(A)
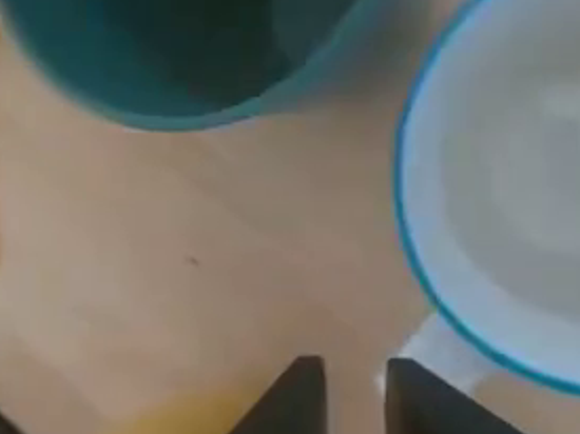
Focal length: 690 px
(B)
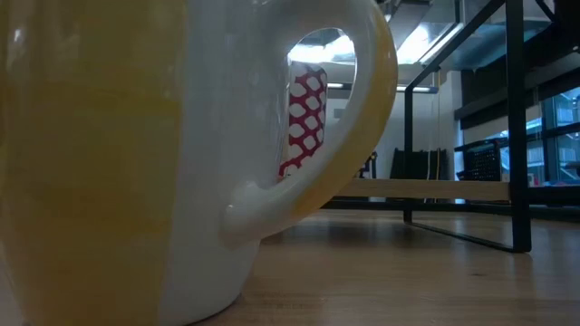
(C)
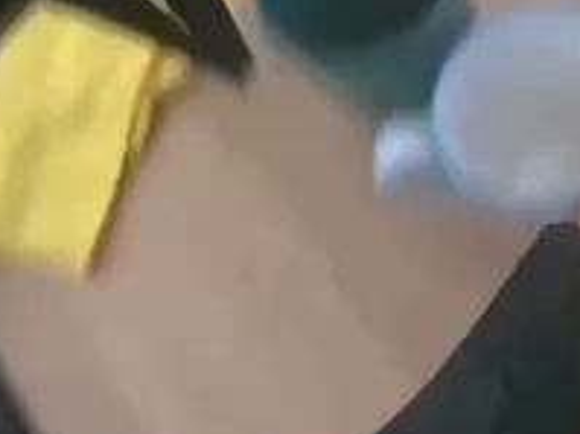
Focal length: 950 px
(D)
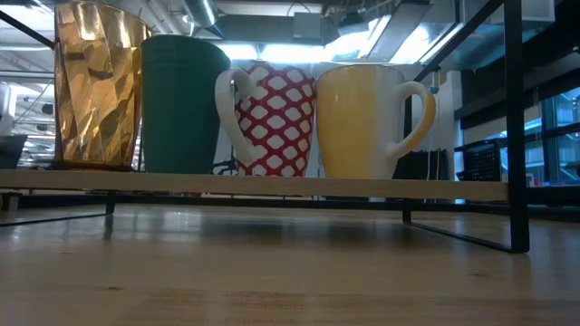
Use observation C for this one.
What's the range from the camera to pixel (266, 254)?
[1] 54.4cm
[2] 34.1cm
[1] 54.4cm
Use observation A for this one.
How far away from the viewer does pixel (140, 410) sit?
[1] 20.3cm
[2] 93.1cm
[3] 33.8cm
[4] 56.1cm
[3] 33.8cm
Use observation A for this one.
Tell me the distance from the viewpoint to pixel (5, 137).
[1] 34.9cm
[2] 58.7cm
[1] 34.9cm
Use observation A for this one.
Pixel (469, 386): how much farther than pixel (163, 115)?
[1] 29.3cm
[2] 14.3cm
[2] 14.3cm
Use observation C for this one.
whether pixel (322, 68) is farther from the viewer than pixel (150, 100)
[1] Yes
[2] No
[2] No
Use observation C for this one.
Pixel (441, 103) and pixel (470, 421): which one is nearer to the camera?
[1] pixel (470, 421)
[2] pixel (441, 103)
[1] pixel (470, 421)
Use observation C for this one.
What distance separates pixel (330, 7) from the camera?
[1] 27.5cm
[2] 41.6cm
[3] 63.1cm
[2] 41.6cm
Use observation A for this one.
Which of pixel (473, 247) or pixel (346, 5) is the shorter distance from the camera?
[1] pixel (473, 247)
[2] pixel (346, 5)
[1] pixel (473, 247)
